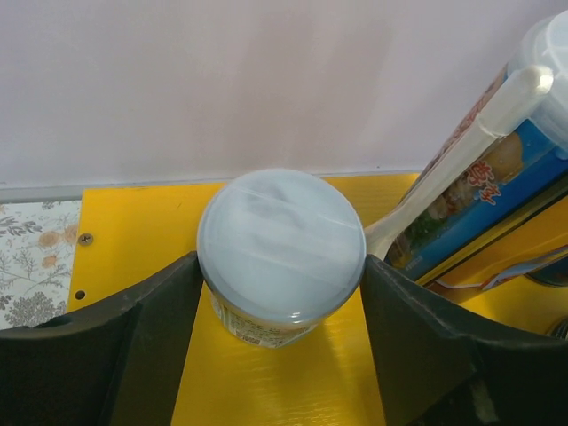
The z-distance from the camera to the white-lidded can at [280, 237] is 13.6 cm.
